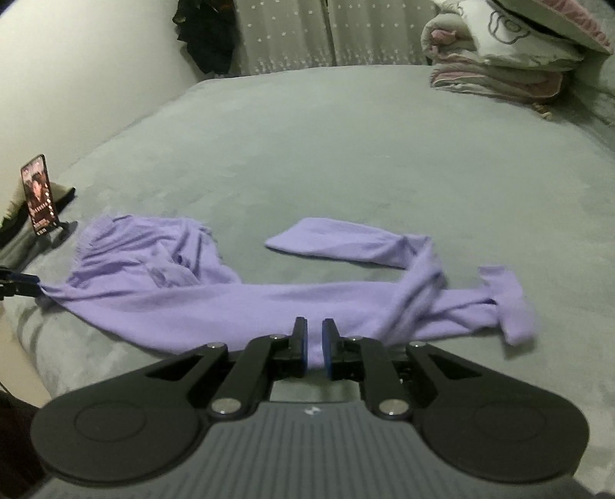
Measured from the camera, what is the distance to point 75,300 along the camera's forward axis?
0.257 meters

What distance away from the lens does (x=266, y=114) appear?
68.0 cm

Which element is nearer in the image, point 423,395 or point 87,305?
point 423,395

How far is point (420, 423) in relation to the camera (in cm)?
5.3

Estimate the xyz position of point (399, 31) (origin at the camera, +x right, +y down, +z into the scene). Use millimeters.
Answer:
(699, -1739, 1650)

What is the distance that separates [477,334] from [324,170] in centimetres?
29.7

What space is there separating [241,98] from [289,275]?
0.931 metres

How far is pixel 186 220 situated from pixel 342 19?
7.608 feet

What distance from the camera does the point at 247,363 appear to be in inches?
3.23

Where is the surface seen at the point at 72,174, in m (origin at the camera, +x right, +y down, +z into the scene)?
(-0.903, -0.301, 0.779)

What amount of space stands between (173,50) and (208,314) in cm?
264.5

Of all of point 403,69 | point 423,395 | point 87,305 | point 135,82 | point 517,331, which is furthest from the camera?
point 135,82

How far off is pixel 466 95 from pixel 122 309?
36.46 inches

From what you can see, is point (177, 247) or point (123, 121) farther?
point (123, 121)

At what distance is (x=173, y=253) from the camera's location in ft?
0.973

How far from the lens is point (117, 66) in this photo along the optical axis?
1396mm

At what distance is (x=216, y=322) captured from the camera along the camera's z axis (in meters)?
0.188

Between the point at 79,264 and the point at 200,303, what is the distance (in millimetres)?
278

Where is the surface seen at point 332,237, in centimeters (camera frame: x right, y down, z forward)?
(2.2, -1.6, 27.7)

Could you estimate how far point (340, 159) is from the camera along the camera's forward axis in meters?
0.413

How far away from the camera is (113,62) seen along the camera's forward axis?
4.418ft

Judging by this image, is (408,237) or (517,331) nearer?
(517,331)

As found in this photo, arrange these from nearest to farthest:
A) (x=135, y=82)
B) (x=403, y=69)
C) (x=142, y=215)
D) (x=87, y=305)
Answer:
(x=87, y=305) < (x=142, y=215) < (x=403, y=69) < (x=135, y=82)
